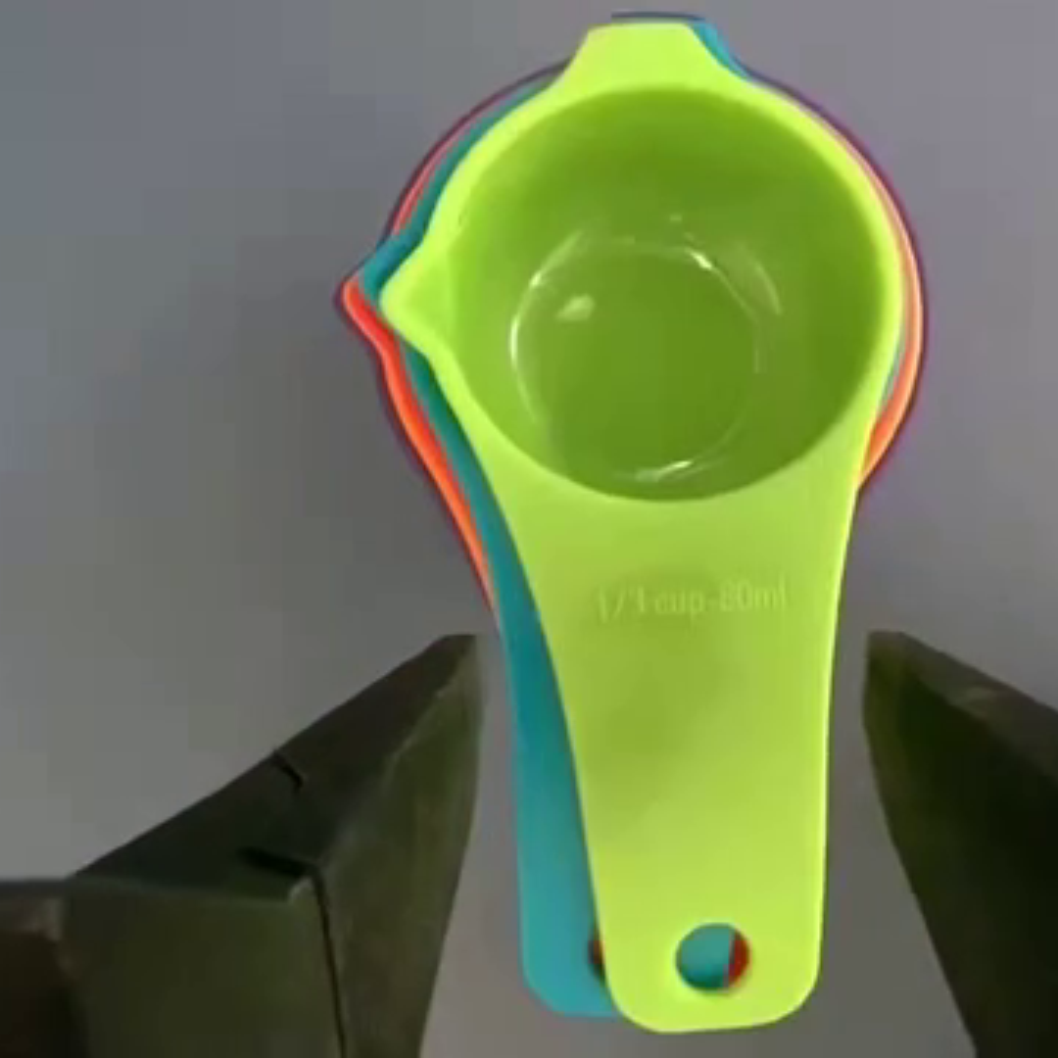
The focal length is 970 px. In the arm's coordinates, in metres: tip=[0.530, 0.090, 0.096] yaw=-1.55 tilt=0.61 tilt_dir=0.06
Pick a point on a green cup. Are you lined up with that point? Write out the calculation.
Green cup: pixel (683, 324)
Spot straight below the gripper: (679, 708)
Error right in the picture ≈ 0.002 m
Error up in the picture ≈ 0.058 m
Picture right, in the arm's axes = (cos(yaw), sin(yaw)) = (cos(-1.55), sin(-1.55)) = (0.021, -1.000)
Picture up, in the arm's axes = (-sin(yaw), cos(yaw)) = (1.000, 0.021)
Move = error right · picture right + error up · picture up = 0.002 · (0.021, -1.000) + 0.058 · (1.000, 0.021) = (0.058, -0.001) m
Target = tip + move = (0.530, 0.090) + (0.058, -0.001) = (0.588, 0.089) m
Length of the move = √(0.058² + (-0.001)²) = 0.058 m
Lined up (within 0.02 m)? 0.058 ≥ 0.02, so no
